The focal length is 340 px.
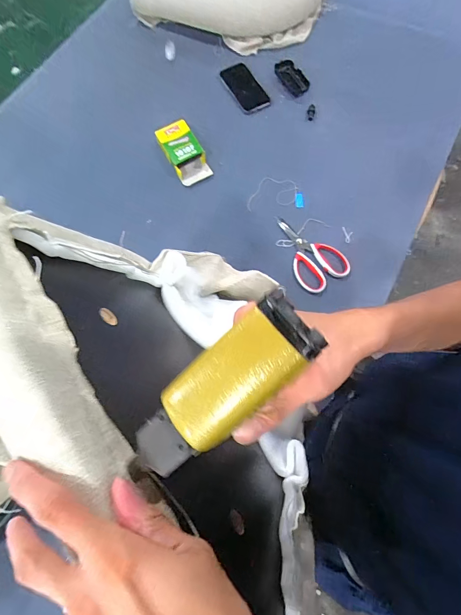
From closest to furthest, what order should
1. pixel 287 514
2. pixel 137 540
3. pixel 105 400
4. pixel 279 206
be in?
1. pixel 137 540
2. pixel 287 514
3. pixel 105 400
4. pixel 279 206

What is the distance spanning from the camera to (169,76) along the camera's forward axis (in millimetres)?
957

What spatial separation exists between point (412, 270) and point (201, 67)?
43.75 inches

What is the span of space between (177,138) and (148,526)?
79.8 centimetres

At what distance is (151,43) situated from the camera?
0.95 meters

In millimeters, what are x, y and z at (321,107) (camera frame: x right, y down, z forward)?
(232, -513, 870)

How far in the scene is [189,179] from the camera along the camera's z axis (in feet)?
2.62

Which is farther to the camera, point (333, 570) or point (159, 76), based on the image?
point (159, 76)

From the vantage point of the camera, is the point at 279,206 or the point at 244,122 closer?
the point at 279,206

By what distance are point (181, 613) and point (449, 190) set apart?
6.460 feet

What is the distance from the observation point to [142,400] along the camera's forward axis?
1.642 feet

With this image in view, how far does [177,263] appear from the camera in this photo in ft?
1.67

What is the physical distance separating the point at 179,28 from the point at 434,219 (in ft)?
4.39

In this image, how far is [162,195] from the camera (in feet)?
2.52

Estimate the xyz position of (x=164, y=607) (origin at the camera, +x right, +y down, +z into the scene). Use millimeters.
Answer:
(-31, 142, 161)

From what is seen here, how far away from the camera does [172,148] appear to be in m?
0.79

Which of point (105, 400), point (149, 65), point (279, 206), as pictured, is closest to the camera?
point (105, 400)

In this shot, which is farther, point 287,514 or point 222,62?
point 222,62

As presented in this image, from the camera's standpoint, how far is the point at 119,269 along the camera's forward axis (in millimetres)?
388

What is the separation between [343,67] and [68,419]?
1.08 meters

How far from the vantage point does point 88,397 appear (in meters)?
0.23

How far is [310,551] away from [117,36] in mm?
1284

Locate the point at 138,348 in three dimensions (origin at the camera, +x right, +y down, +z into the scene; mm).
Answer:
(-134, 59, 495)
